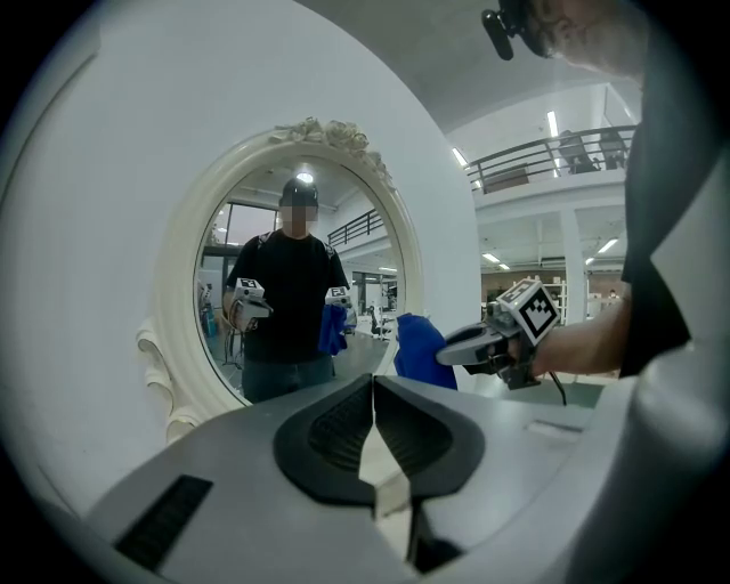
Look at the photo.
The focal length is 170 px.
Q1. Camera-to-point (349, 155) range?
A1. 32.7cm

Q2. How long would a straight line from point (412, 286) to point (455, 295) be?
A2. 32.9cm

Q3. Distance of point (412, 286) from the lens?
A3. 47.7cm

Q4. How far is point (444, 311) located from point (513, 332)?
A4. 42.3cm

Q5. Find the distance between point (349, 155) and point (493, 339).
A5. 44.9cm

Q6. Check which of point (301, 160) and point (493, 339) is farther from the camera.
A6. point (301, 160)

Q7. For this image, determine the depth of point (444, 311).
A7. 60.7cm

